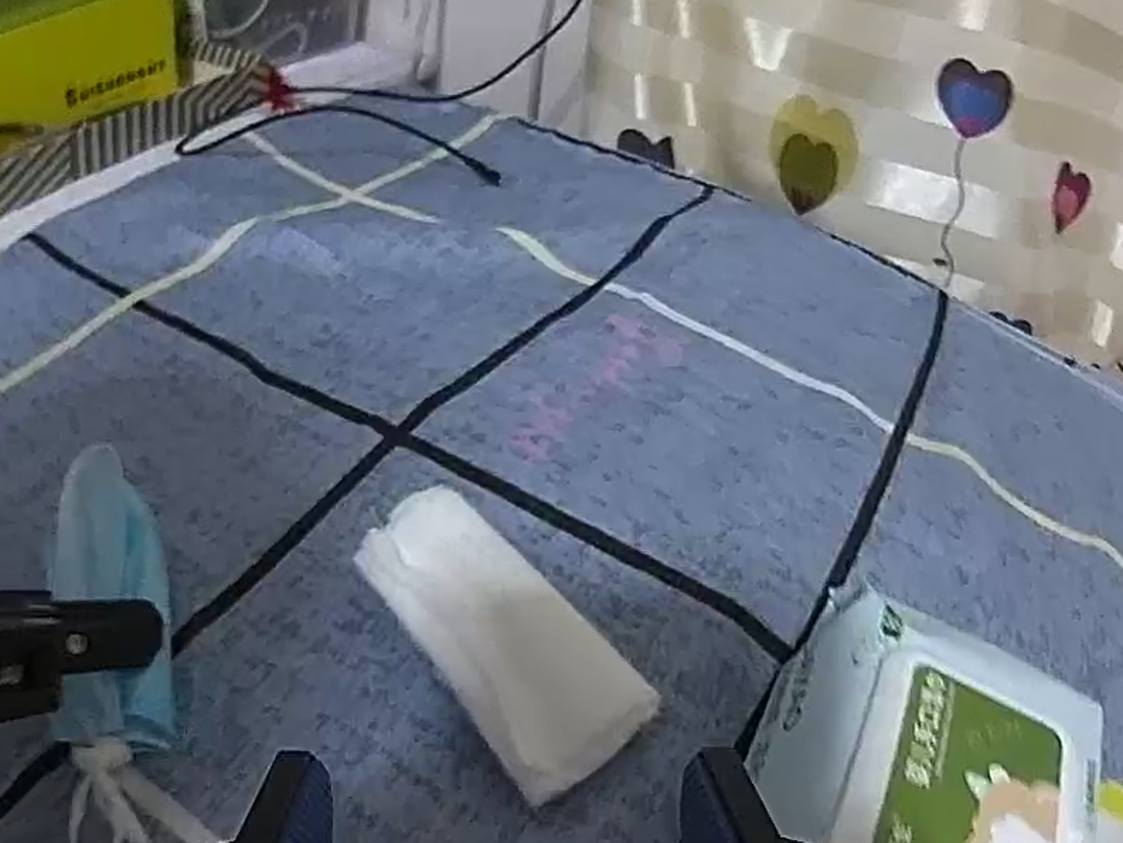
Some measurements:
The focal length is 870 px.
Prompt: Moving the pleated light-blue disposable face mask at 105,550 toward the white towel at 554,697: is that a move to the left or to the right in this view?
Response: right

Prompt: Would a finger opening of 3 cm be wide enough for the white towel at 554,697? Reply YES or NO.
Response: NO

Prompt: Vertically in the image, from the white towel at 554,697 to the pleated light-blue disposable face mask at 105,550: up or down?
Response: up

